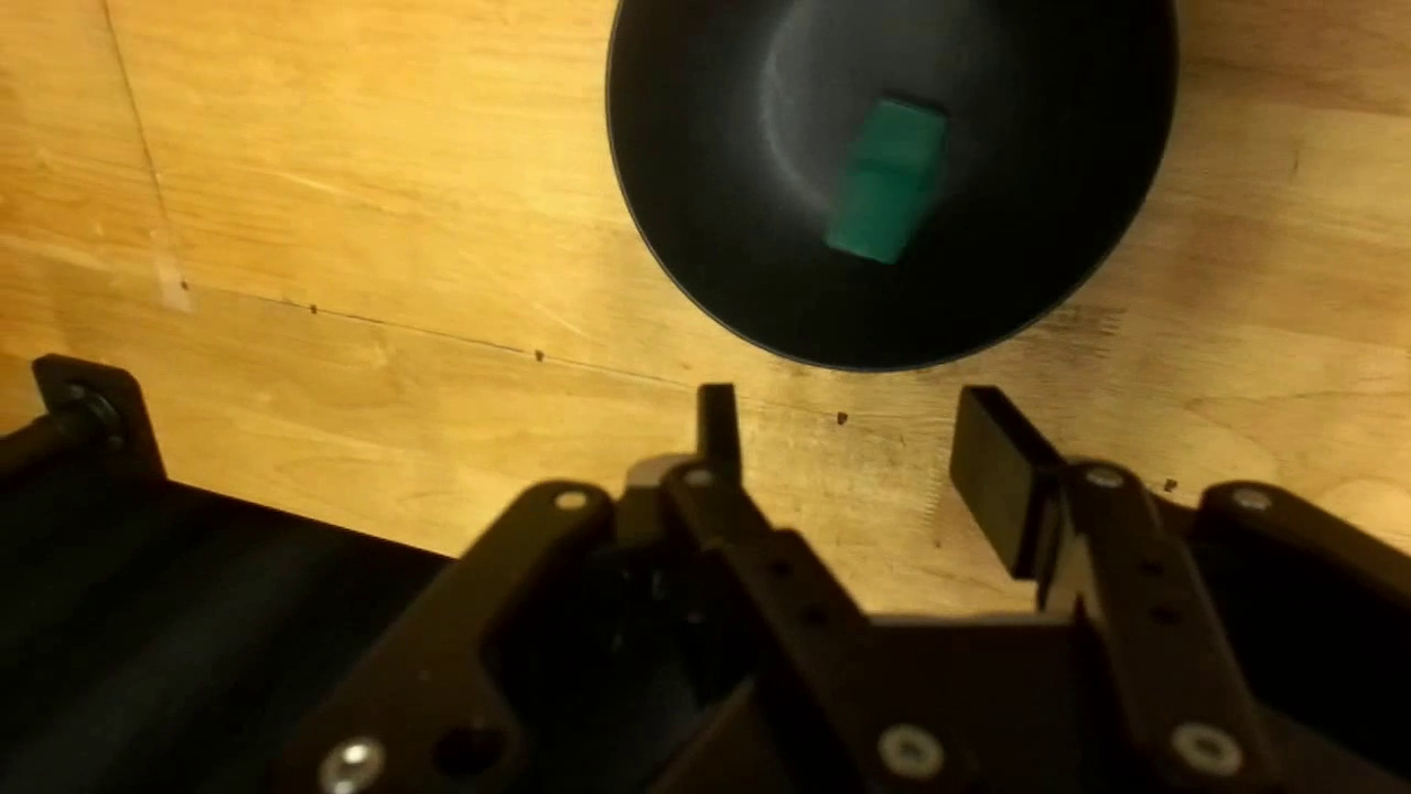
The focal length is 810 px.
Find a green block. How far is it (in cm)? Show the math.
Pixel: (898, 150)
Endpoints: (869, 258), (912, 106)
Size in pixels = √((912 − 869)² + (258 − 106)²) = 158 px
True size ≈ 6.0 cm
Depth = focal length × true size / size in pixels = 810 × 6.0 / 158 = 30.8 cm
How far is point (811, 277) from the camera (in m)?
0.335
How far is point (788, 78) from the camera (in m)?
0.327
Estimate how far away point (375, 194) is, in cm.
41.1
